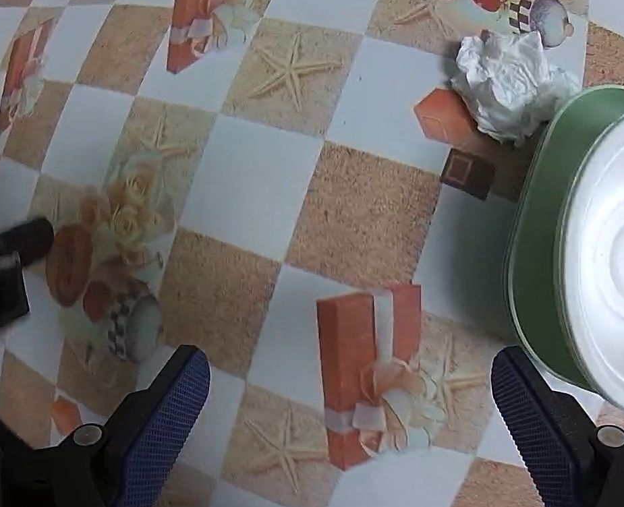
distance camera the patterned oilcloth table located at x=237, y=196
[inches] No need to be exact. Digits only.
8
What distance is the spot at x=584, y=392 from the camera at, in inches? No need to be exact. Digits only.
7
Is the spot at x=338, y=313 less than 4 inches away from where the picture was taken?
no
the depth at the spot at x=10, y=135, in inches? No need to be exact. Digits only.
10
